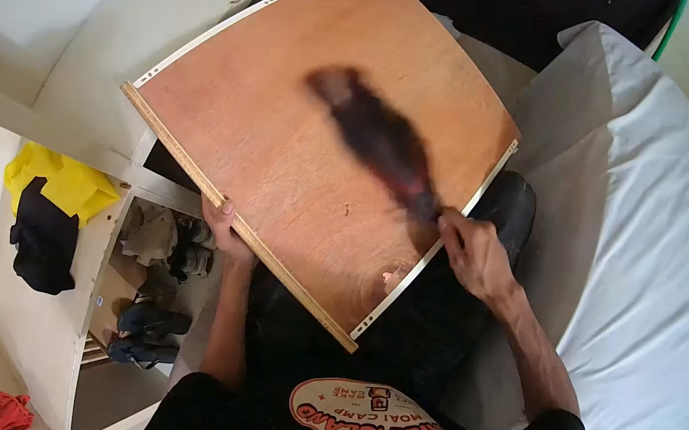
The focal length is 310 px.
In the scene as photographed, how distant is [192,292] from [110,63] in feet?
2.193

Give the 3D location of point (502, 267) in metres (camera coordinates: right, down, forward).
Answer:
(0.192, 0.061, 0.329)

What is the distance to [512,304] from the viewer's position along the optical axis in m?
0.311

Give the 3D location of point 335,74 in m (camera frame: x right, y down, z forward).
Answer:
(-0.007, -0.180, 0.364)

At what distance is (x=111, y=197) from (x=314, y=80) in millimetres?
314

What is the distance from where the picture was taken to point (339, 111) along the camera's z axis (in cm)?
37.3

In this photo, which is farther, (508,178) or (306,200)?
(508,178)

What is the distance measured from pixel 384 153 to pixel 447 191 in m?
0.116

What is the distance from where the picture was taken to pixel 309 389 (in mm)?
296

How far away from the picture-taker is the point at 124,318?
673 mm

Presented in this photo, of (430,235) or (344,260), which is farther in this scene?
(430,235)

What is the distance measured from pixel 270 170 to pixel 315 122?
0.279ft

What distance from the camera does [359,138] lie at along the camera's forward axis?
15.11 inches

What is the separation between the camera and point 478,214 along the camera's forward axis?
444mm

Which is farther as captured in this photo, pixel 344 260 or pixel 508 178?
pixel 508 178

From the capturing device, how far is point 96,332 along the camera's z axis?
26.73 inches

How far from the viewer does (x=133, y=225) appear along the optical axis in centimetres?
78.2

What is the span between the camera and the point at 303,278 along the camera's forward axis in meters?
0.354

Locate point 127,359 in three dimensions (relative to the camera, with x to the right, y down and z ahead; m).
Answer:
(-0.655, 0.452, 0.685)

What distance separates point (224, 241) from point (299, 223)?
0.090 metres

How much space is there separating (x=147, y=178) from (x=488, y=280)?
0.485m
